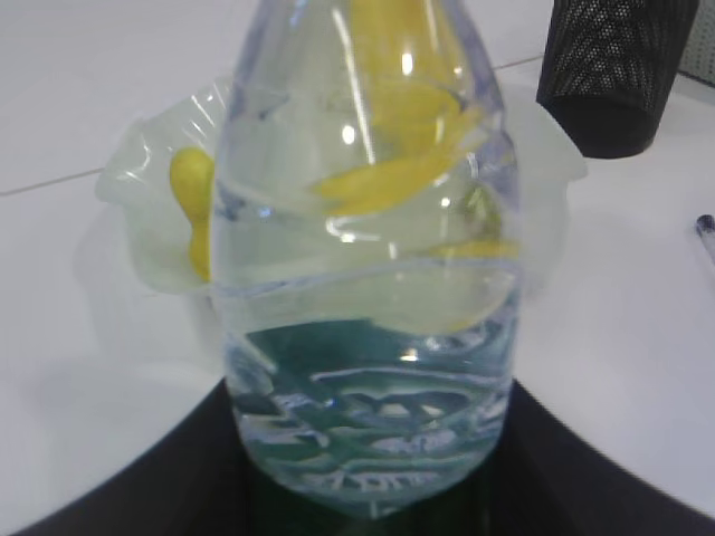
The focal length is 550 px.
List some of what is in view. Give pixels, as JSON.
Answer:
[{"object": "water bottle", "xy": [369, 280]}]

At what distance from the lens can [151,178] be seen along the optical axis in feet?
0.86

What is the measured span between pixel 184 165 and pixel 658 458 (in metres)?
0.19

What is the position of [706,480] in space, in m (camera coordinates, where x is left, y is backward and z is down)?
(-0.118, -0.188, 0.079)

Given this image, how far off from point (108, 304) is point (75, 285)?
0.082 ft

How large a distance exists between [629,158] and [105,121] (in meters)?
0.36

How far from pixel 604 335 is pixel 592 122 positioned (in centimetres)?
15.7

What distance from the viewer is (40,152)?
374mm

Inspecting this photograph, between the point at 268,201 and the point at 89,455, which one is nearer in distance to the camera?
the point at 89,455

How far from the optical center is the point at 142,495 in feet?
0.23

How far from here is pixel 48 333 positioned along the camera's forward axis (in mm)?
248

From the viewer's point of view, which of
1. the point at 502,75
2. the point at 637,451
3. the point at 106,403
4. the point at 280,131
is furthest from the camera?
the point at 502,75

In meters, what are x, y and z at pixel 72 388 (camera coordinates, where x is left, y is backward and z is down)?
(0.116, -0.225, 0.056)

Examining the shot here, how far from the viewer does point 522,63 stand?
18.48 inches

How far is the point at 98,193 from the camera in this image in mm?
237

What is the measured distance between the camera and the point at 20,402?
0.722ft

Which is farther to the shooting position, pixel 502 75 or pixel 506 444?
pixel 502 75

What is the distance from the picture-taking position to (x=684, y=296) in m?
0.26
